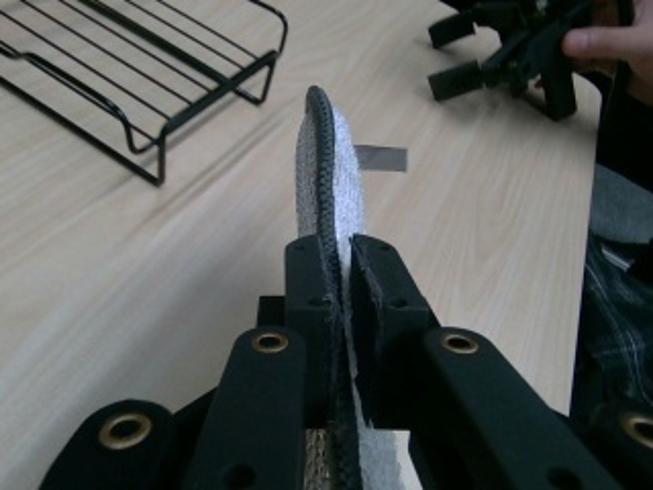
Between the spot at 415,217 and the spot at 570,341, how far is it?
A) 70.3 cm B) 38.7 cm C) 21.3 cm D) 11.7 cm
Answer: D
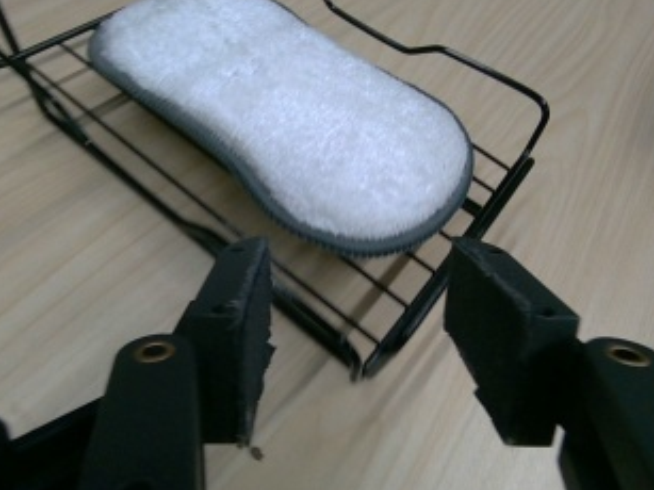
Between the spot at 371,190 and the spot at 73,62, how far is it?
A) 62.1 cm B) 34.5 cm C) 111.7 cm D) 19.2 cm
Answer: D
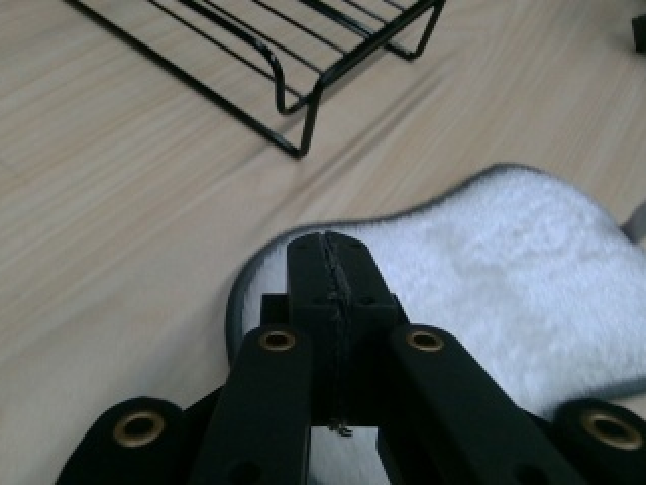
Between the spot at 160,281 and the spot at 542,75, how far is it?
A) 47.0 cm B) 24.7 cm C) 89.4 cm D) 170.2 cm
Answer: B
